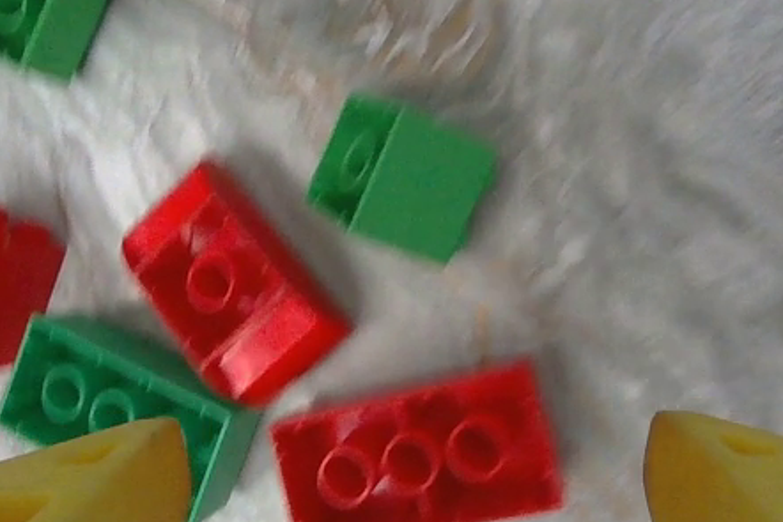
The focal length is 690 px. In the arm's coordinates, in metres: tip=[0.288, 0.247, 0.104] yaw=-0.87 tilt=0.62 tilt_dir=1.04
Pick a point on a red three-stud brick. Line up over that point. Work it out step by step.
Red three-stud brick: at (417, 459)
Where the gripper would land: (485, 379)
Offset right in the picture ≈ -0.017 m
Offset up in the picture ≈ -0.018 m
Picture right, in the arm's axes = (cos(yaw), sin(yaw)) = (cos(-0.87), sin(-0.87)) = (0.645, -0.764)
Picture up, in the arm's axes = (-sin(yaw), cos(yaw)) = (0.764, 0.645)
Move = offset right * picture right + offset up * picture up = -0.017 * (0.645, -0.764) + (-0.018) * (0.764, 0.645) = (-0.025, 0.001) m
Target = tip + move = (0.288, 0.247) + (-0.025, 0.001) = (0.263, 0.248) m
Distance to move = sqrt((-0.025)^2 + 0.001^2) = 0.025 m
Lined up already (within 0.02 m)? 0.025 >= 0.02, so no
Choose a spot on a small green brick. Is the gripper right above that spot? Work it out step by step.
Small green brick: at (403, 176)
Where the gripper would land: (485, 379)
Offset right in the picture ≈ -0.016 m
Offset up in the picture ≈ 0.046 m
Picture right, in the arm's axes = (cos(yaw), sin(yaw)) = (cos(-0.87), sin(-0.87)) = (0.645, -0.764)
Picture up, in the arm's axes = (-sin(yaw), cos(yaw)) = (0.764, 0.645)
Move = offset right * picture right + offset up * picture up = -0.016 * (0.645, -0.764) + 0.046 * (0.764, 0.645) = (0.025, 0.042) m
Target = tip + move = (0.288, 0.247) + (0.025, 0.042) = (0.313, 0.289) m
Distance to move = sqrt(0.025^2 + 0.042^2) = 0.049 m
Lined up (within 0.02 m)? 0.049 >= 0.02, so no
